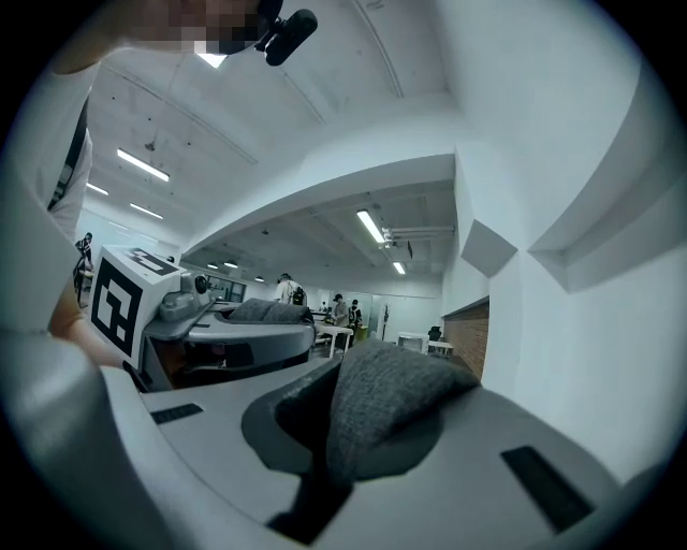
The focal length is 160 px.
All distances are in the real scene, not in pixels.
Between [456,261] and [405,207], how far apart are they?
131.1 cm

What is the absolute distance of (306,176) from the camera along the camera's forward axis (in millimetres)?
1349

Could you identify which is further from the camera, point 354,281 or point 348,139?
point 354,281

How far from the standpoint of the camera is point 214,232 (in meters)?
2.591

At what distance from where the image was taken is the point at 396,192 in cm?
238.6

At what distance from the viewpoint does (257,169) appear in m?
2.119

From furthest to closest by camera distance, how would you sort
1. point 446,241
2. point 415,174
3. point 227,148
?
point 446,241 → point 227,148 → point 415,174

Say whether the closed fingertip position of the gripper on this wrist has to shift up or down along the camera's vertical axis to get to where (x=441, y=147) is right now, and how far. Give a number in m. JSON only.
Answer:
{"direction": "up", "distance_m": 0.851}

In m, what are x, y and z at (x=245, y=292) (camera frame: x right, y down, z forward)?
(-3.994, 0.603, 5.915)

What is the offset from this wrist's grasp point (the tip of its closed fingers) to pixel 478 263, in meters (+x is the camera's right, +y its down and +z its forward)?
(0.738, -0.130, 0.624)

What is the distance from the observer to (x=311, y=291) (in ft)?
18.975

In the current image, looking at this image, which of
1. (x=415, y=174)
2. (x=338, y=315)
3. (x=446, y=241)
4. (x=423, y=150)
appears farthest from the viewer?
(x=338, y=315)

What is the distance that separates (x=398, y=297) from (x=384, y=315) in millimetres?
819

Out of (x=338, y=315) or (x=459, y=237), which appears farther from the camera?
(x=338, y=315)

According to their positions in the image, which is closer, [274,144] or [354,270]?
[274,144]

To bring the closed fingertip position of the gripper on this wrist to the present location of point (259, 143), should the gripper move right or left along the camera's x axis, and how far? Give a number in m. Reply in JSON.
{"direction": "left", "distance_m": 1.307}

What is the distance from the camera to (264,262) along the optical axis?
6.110 meters

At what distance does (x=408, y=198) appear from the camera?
2426mm

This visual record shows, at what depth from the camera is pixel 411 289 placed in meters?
5.448

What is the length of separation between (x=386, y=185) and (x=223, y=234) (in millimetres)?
3092

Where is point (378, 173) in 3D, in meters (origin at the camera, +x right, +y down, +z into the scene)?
(0.242, -0.737, 1.010)

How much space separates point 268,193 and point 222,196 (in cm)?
221.1

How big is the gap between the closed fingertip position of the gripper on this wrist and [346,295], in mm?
5692

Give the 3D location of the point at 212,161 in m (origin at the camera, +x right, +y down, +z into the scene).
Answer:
(-2.528, -2.225, 2.162)

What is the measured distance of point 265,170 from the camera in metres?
1.935

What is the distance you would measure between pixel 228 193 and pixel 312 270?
3824 mm

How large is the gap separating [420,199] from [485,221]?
7.690ft
